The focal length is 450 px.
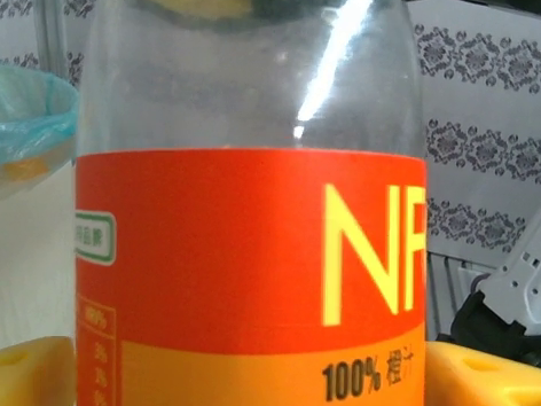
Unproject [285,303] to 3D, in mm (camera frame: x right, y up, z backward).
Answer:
(2, -12, -54)

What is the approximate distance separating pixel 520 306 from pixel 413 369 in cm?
44.5

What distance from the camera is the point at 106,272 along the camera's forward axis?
59 mm

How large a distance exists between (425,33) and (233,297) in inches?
27.79

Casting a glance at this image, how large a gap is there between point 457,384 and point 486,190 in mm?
751

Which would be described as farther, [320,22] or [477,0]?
[477,0]

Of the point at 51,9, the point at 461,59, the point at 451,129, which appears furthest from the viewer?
the point at 51,9

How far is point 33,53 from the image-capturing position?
2.562 feet

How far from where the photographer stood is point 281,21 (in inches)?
2.52

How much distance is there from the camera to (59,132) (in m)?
0.348

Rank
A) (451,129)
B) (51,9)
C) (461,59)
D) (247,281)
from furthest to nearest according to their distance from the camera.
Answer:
(51,9) → (451,129) → (461,59) → (247,281)

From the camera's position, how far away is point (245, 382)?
0.053 metres

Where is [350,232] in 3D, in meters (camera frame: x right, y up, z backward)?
(0.010, -0.004, -0.058)

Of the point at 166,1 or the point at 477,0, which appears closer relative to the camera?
the point at 166,1

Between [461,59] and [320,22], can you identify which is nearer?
[320,22]

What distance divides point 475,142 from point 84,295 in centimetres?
75.0

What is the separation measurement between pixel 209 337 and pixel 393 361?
2.7cm

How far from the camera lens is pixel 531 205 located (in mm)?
745

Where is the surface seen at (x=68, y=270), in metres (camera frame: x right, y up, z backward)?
(-0.197, -0.065, -0.426)

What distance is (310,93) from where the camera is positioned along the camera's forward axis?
0.062 metres

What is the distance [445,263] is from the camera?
2.634ft

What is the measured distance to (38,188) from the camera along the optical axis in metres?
0.350

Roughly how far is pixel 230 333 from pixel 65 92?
45.6 centimetres
